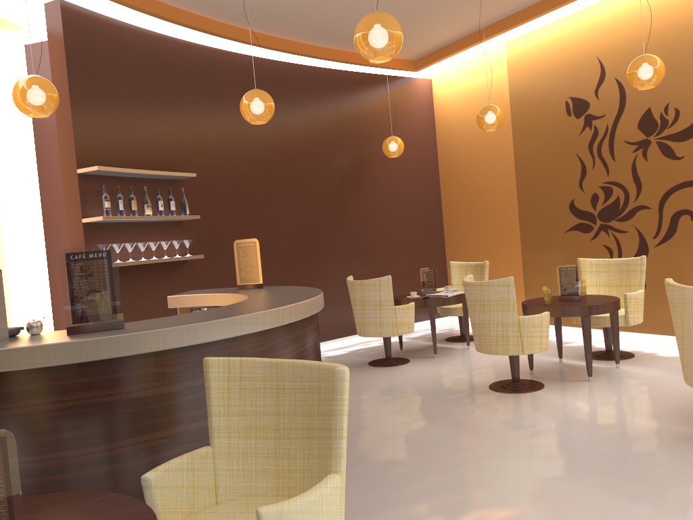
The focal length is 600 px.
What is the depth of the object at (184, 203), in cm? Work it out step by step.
Opposite edges: (182, 187), (184, 215)
Physical span ≈ 30.1 cm
Apparent span = sqrt((184 - 182)^2 + (215 - 187)^2) = 28 px
Distance from the camera = focal length * physical span / apparent span = 600 * 30.1 / 28 = 645.0 cm
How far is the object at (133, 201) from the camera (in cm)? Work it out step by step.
Opposite edges: (131, 186), (133, 216)
Physical span ≈ 28.7 cm
Apparent span = sqrt((133 - 131)^2 + (216 - 186)^2) = 30 px
Distance from the camera = focal length * physical span / apparent span = 600 * 28.7 / 30 = 574.0 cm
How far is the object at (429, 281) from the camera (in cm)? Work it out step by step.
Opposite edges: (427, 267), (429, 293)
Physical span ≈ 32.3 cm
Apparent span = sqrt((429 - 427)^2 + (293 - 267)^2) = 26 px
Distance from the camera = focal length * physical span / apparent span = 600 * 32.3 / 26 = 745.4 cm
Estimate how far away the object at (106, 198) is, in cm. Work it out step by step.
Opposite edges: (105, 185), (107, 216)
Physical span ≈ 28.3 cm
Apparent span = sqrt((107 - 105)^2 + (216 - 185)^2) = 31 px
Distance from the camera = focal length * physical span / apparent span = 600 * 28.3 / 31 = 547.7 cm
